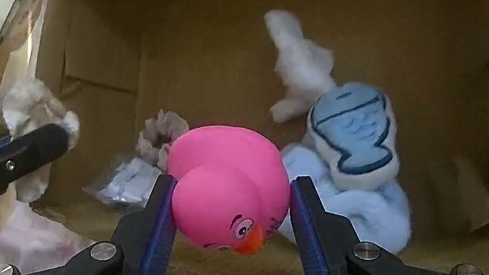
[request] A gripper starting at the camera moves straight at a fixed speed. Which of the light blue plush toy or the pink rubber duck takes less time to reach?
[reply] the pink rubber duck
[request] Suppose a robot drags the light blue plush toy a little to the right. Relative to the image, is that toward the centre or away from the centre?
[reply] away from the centre
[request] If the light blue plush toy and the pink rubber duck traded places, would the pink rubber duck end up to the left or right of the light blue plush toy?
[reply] right
